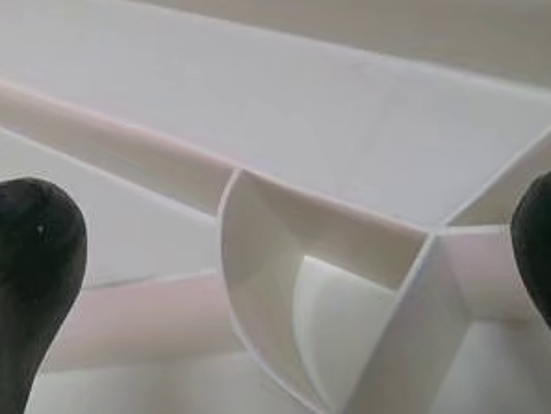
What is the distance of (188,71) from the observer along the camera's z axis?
0.587 feet

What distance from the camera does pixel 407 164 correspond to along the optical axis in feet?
0.482

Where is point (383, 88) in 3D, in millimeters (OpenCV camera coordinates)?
(22, -25, 157)

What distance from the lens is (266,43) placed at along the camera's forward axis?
6.89 inches

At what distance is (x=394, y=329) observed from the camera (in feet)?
0.384

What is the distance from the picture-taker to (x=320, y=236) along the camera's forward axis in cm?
14.3

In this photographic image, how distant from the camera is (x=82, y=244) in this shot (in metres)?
0.101

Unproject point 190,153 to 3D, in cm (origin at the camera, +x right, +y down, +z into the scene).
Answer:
(-1.8, -1.1, 15.5)

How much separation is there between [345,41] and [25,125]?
0.086 metres

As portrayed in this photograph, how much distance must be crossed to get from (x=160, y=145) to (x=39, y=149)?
45 mm

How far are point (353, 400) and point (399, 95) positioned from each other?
0.066m

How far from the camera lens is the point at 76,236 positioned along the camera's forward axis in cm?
9.8

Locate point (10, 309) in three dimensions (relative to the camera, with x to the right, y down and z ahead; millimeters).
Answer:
(-28, 11, 78)

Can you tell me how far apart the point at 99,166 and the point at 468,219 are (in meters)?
0.094

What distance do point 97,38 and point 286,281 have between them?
3.63 inches

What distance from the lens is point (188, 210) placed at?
162mm

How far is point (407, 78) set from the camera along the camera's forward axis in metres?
0.156
